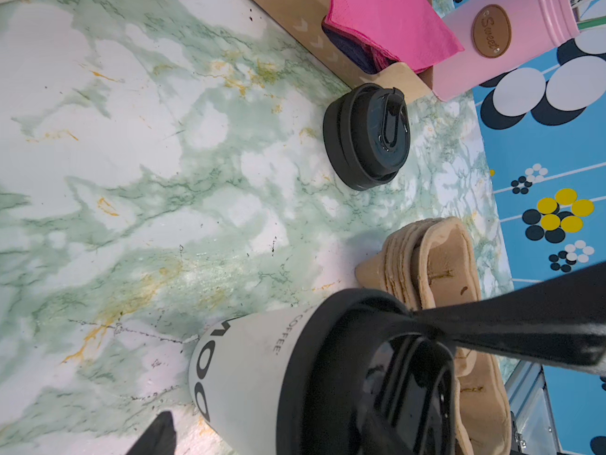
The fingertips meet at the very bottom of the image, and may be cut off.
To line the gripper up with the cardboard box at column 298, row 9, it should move three centimetres right and fourteen centimetres up.
